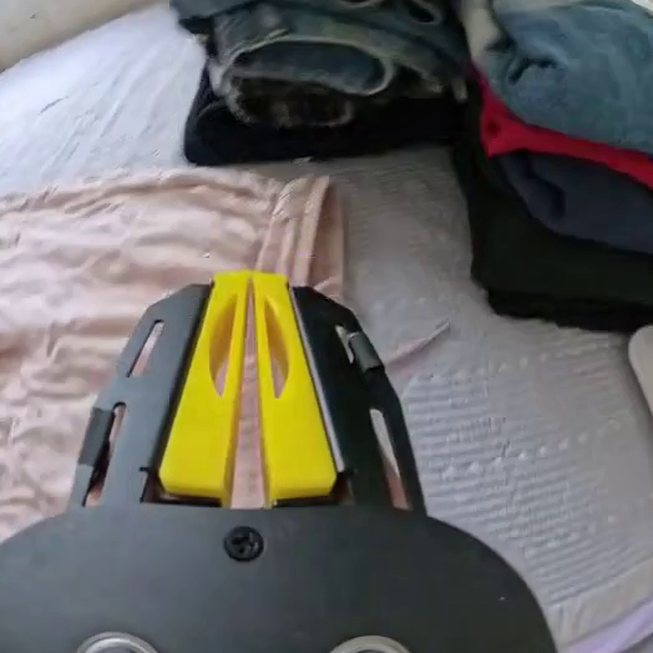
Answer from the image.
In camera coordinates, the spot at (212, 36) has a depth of 24.3 cm.
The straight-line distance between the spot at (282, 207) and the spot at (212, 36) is 18.3 cm.
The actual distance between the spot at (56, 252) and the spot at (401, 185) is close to 42.7 cm.
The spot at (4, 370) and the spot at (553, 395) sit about 50.5 cm from each other.
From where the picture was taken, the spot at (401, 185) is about 35.5 cm away.
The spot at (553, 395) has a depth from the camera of 24.4 cm.
